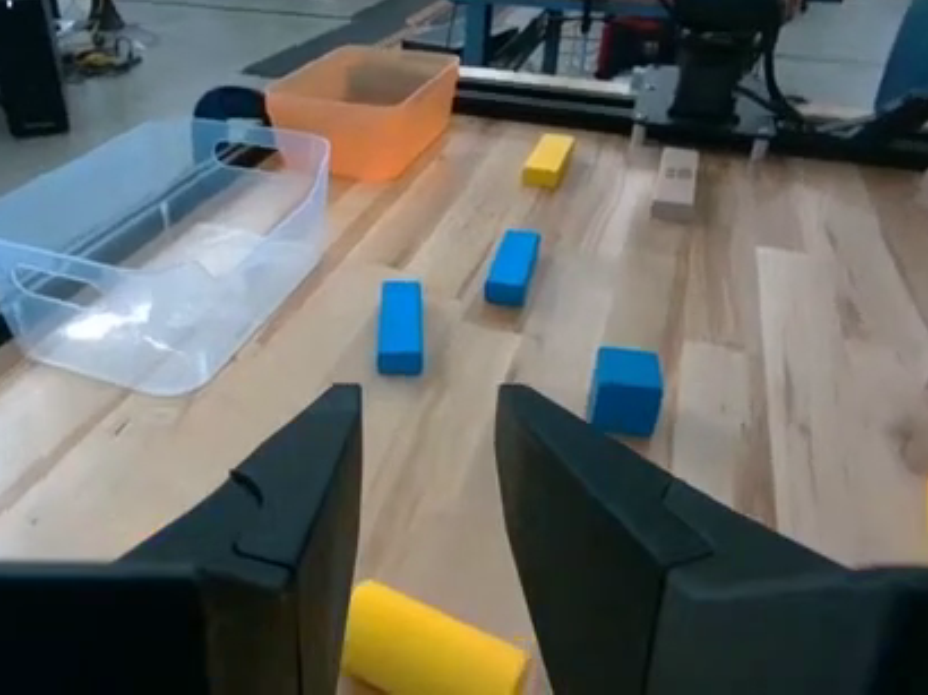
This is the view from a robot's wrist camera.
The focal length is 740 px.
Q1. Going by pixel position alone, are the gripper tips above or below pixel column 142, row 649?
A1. In the shot, the gripper tips are above pixel column 142, row 649.

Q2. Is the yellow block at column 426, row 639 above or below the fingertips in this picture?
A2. In the picture, the yellow block at column 426, row 639 is below the fingertips.

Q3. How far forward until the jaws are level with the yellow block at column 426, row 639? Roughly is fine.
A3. Around 0.09 m to go.

